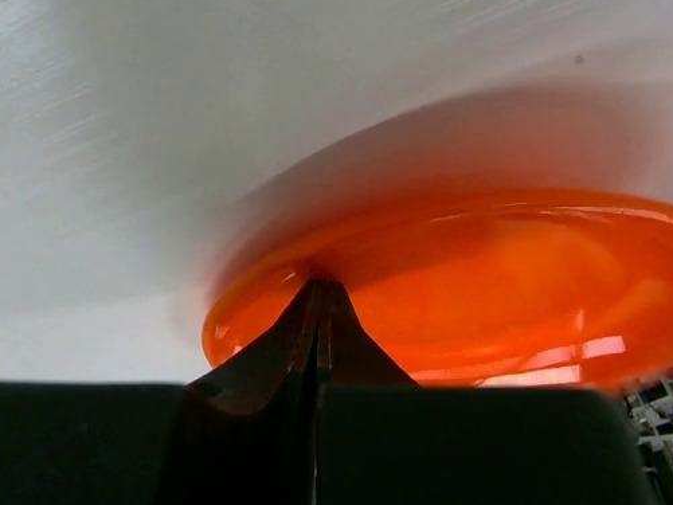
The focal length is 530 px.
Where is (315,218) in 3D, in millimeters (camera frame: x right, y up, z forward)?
(-5, 8, 120)

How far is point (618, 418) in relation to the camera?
0.109 feet

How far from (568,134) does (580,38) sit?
31mm

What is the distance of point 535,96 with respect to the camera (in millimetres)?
99

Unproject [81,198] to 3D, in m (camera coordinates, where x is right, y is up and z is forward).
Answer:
(-0.045, 0.010, 0.092)

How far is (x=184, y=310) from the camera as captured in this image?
148mm

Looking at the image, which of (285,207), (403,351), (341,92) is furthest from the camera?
(403,351)

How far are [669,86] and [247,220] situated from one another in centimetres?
9.3

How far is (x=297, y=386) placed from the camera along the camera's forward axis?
0.078m

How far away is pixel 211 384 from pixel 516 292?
119mm

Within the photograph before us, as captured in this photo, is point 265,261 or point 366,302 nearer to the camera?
point 265,261

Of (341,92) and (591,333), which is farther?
(591,333)

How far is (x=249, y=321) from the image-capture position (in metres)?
0.151

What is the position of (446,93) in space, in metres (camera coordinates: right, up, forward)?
(0.019, 0.028, 0.091)

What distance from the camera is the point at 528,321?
189 mm

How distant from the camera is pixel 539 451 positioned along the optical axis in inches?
1.23

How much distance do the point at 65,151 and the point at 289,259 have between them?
59mm

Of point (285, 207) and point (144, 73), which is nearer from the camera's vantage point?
point (144, 73)

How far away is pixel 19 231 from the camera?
0.317 feet

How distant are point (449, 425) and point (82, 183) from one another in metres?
0.079

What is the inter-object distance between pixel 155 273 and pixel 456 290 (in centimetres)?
8.9

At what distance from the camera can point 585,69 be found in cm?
9.5

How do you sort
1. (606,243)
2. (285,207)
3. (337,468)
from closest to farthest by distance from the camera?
(337,468) → (285,207) → (606,243)
